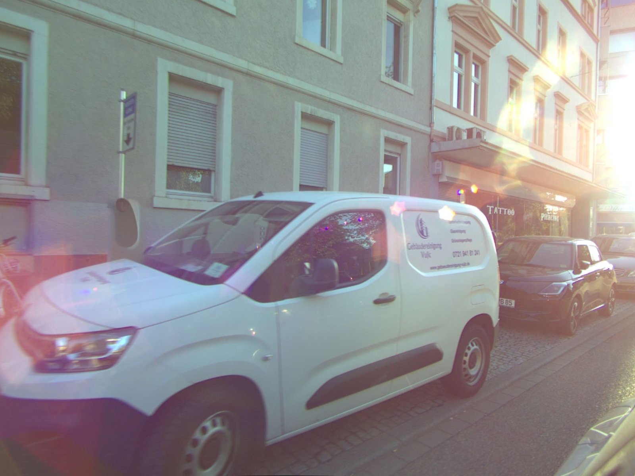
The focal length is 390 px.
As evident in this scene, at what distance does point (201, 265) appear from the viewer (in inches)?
95.4

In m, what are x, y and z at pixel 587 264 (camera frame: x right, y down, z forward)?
(4.48, 0.42, 6.96)

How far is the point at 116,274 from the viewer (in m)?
2.35

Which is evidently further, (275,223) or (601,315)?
(601,315)

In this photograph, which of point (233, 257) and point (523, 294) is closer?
point (233, 257)

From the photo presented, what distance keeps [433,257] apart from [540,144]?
17242mm

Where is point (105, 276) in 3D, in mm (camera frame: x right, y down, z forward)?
(-1296, 228, 2312)

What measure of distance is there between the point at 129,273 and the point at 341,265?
5.15ft

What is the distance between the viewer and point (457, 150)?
11.7 m

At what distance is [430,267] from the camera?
3350 mm

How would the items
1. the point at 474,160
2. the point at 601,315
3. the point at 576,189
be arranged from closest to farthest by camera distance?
1. the point at 601,315
2. the point at 474,160
3. the point at 576,189

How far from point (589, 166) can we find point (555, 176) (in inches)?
344

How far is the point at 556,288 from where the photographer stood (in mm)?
6420

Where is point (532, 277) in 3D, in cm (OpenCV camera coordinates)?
(329, 58, 638)

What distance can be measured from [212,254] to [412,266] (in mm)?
1554

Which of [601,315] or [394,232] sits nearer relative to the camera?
[394,232]

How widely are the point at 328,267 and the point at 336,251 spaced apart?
14 centimetres

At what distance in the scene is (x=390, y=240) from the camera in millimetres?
2980

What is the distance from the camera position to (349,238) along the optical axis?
3.15 meters

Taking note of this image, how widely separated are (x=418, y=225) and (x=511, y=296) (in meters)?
3.99

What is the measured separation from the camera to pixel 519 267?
22.2 ft

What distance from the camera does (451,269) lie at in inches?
139

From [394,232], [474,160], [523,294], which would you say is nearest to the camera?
[394,232]
